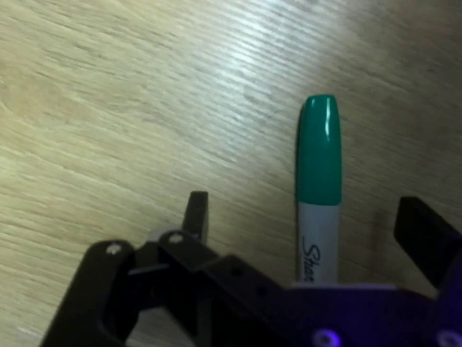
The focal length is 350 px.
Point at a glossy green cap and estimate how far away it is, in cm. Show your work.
Position in the image: (319, 146)
Endpoints: (319, 95), (319, 204)
Apparent span = 204 - 95 = 109 px
Real span: about 5.0 cm
Depth = focal length * real span / apparent span = 350 * 5.0 / 109 = 16.1 cm
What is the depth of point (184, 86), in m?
0.175
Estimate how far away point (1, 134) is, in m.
0.178
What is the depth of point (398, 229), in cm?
15.9
